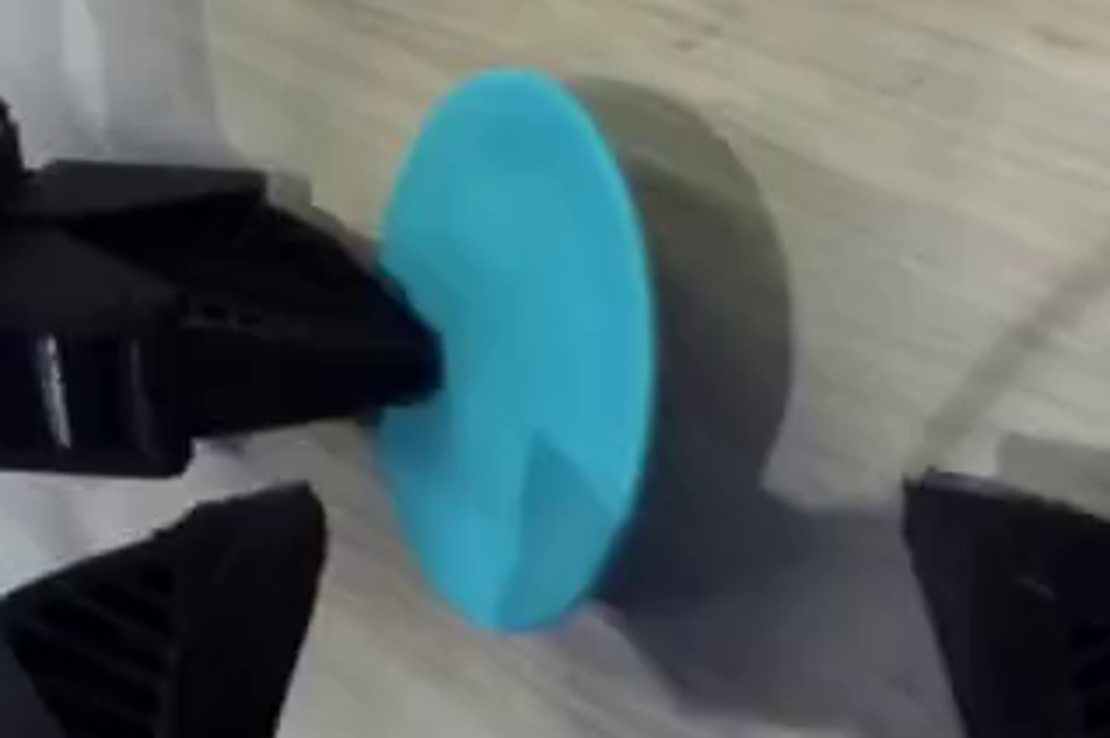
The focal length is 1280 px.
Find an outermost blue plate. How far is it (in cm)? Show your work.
Position in the image: (512, 257)
Endpoints: (514, 628), (524, 72)
Size in the image = √((524 - 514)² + (628 - 72)²) = 556 px
Actual size ≈ 11.1 cm
Distance = focal length · actual size / size in the image = 1280 · 11.1 / 556 = 25.6 cm
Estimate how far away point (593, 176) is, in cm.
23.2
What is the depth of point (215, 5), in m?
0.337
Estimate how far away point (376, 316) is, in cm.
28.6
